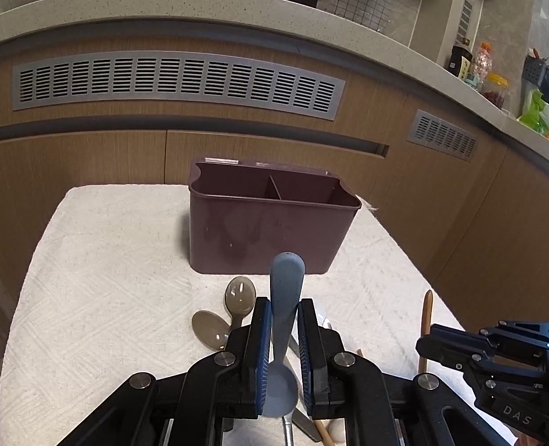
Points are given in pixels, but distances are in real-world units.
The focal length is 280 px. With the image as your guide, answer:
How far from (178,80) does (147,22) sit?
11.4 centimetres

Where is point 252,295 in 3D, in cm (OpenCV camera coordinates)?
(-2.4, 7.6, 28.3)

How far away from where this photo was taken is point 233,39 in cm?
35.2

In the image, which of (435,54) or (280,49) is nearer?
(280,49)

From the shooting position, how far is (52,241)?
0.273 meters

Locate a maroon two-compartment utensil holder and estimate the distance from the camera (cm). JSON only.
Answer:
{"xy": [268, 221], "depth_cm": 28.1}

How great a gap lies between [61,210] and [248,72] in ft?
1.177

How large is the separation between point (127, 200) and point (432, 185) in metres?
0.711

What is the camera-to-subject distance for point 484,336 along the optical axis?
0.145m

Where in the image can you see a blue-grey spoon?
[286,288]

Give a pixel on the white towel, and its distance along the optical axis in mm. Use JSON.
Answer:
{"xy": [103, 288], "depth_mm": 251}

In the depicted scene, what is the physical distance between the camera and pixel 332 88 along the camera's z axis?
1.440ft

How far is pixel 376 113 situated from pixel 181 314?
488 millimetres

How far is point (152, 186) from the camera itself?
0.439 meters

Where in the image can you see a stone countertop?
[192, 2]

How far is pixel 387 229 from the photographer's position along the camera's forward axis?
70.2 centimetres

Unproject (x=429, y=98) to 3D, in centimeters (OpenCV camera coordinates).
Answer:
(33.9, -27.9, 49.3)

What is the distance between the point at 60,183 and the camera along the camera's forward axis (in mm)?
390

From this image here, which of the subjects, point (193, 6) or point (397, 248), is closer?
point (193, 6)

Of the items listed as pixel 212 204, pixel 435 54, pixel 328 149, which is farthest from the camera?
pixel 435 54

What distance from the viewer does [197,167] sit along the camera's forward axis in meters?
0.292
